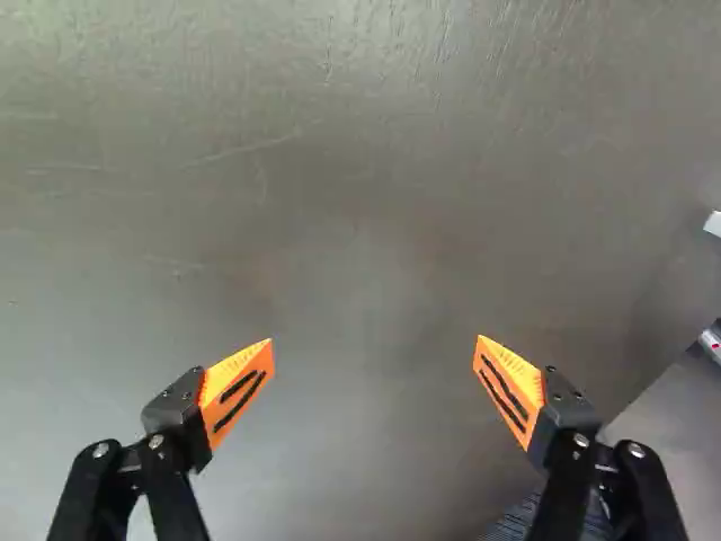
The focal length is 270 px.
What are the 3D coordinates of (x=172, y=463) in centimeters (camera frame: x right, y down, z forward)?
(-7.0, 6.5, 9.5)

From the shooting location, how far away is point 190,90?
16.1 cm

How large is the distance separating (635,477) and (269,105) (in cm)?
24.3

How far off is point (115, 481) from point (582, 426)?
0.183m

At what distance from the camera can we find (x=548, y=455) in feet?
0.360

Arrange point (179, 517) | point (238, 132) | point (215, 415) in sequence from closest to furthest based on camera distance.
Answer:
1. point (179, 517)
2. point (215, 415)
3. point (238, 132)

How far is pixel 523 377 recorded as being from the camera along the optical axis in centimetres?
13.5

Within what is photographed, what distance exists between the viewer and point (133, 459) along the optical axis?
0.101 meters

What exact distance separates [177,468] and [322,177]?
0.154 meters

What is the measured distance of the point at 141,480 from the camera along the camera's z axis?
10.1 centimetres

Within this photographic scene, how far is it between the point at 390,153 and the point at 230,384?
0.156 meters

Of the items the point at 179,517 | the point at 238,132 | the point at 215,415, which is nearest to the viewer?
the point at 179,517

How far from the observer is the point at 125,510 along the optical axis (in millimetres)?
98

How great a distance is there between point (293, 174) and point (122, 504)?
171 mm

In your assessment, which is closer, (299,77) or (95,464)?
(95,464)

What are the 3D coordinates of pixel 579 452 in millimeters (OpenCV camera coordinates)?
(78, 64, 98)

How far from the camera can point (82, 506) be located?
0.080 meters

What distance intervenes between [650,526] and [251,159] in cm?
23.4

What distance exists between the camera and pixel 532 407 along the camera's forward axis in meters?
0.118

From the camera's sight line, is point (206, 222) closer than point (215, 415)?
No

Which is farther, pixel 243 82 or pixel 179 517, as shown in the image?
pixel 243 82

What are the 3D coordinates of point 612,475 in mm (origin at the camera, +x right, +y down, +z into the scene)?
(94, 75, 100)

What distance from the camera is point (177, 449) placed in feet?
0.337
